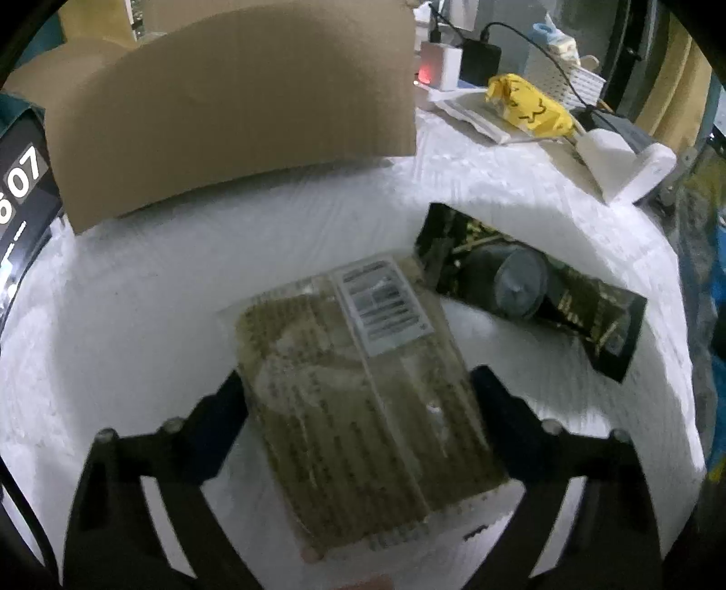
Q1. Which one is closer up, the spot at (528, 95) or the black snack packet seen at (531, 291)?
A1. the black snack packet seen at (531, 291)

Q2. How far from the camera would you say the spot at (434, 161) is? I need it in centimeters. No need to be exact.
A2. 20 centimeters

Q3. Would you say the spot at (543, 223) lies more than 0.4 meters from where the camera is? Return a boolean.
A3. false

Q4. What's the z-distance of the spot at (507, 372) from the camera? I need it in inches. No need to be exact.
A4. 4 inches

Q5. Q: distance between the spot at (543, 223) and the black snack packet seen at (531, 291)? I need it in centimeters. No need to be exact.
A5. 10 centimeters

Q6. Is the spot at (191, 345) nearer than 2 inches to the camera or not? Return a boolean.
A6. false

